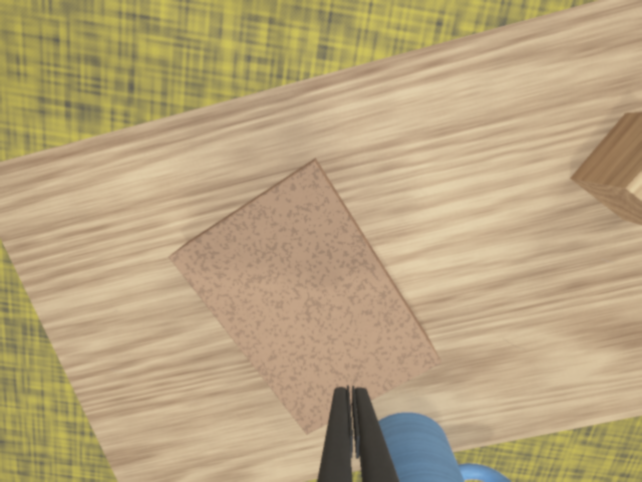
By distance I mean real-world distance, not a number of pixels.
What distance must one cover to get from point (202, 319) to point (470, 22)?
255mm

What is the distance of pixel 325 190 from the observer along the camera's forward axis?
0.216m

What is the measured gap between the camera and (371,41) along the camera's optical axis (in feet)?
0.752

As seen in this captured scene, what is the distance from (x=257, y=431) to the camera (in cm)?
30.0

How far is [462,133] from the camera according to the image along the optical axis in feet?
0.789

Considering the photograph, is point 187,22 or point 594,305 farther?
point 594,305

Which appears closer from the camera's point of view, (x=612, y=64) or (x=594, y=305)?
(x=612, y=64)

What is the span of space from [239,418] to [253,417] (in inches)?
0.43

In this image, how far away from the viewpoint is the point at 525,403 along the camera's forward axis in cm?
29.2

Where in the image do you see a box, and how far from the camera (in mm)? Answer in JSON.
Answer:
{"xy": [306, 296], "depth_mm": 233}

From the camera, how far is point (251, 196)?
0.825 feet

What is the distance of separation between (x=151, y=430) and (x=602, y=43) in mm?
401

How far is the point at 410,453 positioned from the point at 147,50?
0.302 meters

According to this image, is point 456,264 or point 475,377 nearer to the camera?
point 456,264

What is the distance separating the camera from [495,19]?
0.226 m

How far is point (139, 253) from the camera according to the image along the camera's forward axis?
0.262 meters

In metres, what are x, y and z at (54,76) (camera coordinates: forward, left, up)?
(0.235, 0.161, 0.099)

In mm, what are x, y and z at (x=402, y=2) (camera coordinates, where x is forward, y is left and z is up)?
(224, -47, 137)
